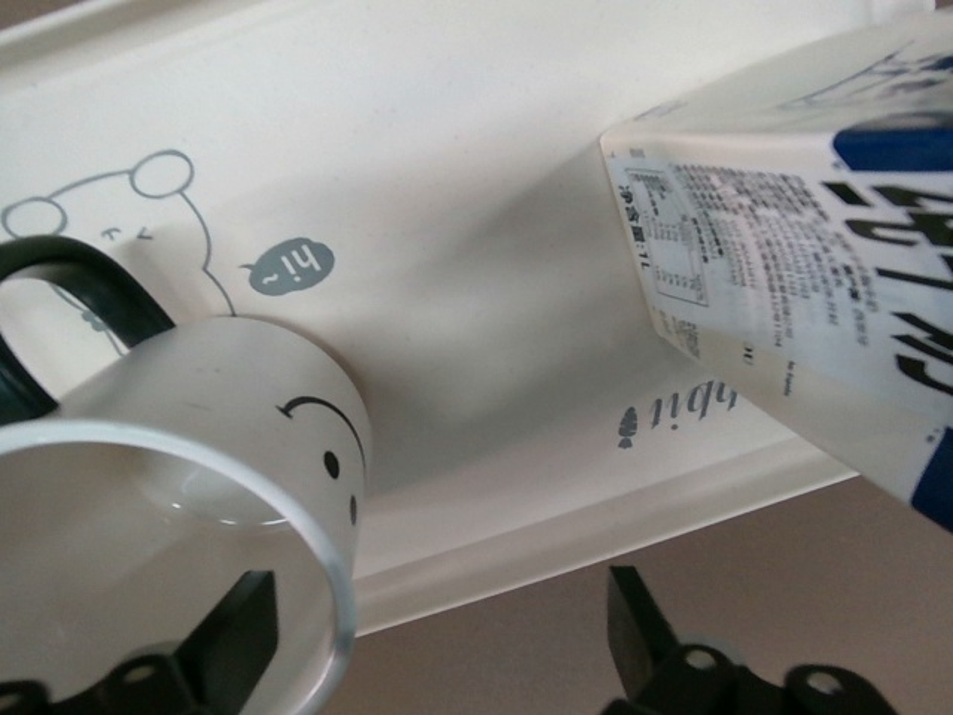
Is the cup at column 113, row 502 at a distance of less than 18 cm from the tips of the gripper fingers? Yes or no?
Yes
